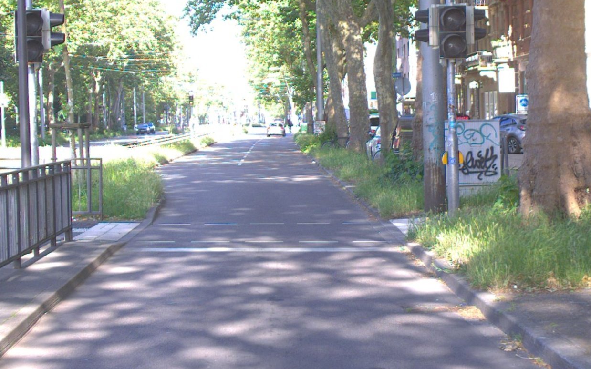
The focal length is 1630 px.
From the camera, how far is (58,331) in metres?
12.4

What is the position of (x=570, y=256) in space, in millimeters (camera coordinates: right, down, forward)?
(2332, 609, 13894)

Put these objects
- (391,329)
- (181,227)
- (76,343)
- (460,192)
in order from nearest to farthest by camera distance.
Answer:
(76,343) → (391,329) → (181,227) → (460,192)

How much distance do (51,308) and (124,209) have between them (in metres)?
12.8

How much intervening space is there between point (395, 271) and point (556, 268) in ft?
12.7

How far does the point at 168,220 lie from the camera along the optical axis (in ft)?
84.8

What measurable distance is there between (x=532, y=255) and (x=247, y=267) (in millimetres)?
4774

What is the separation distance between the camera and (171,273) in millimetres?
17278

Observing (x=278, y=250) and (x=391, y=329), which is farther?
(x=278, y=250)

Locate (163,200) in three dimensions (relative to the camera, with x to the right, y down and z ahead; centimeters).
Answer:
(-223, 27, 2765)

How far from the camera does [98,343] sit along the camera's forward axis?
1188 cm

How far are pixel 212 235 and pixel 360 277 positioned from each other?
6.52 metres

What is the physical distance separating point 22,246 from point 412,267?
4567 mm

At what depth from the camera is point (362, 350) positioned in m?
11.5

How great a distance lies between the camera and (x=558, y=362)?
34.1ft

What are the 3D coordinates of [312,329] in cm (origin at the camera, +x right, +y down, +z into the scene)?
(13, 111, 1271)

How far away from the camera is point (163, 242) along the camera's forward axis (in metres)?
21.8

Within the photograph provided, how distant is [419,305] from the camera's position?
14501 mm

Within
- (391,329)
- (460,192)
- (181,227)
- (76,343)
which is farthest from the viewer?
(460,192)

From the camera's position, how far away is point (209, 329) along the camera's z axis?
1258cm

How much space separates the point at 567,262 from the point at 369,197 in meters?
18.4

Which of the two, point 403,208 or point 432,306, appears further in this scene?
point 403,208

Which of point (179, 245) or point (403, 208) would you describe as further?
point (403, 208)
